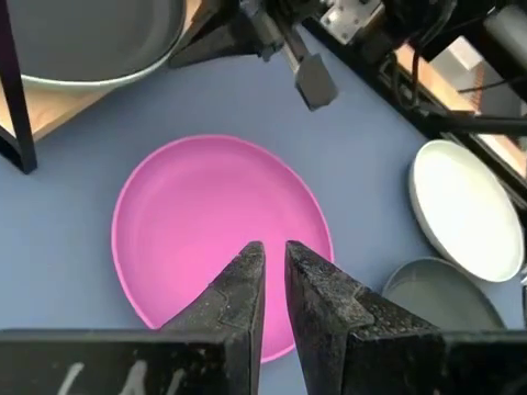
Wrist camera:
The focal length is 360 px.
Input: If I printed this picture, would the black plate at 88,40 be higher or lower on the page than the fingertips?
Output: In the picture, the black plate at 88,40 appears higher than the fingertips.
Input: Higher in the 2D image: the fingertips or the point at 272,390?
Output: The fingertips are higher in the 2D image.
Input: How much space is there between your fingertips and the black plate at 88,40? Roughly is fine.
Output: 24 centimeters, roughly.
